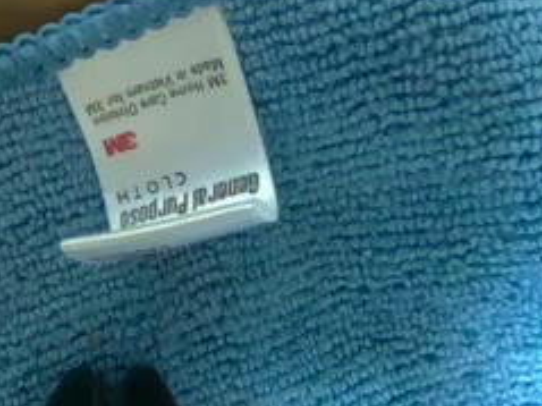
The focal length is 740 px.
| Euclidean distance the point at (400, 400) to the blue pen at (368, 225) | Blue pen not visible |
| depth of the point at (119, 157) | 89 millimeters |
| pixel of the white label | (166, 132) |
